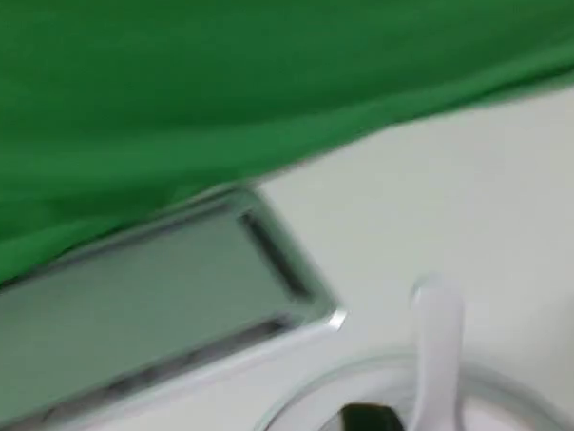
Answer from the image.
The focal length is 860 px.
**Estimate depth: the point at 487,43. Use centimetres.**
54.0 centimetres

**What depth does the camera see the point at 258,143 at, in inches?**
19.7 inches

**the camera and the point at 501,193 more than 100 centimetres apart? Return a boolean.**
False

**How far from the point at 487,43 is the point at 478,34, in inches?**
0.5 inches

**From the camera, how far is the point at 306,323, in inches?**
18.0 inches

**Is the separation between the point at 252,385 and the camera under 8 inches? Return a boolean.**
False

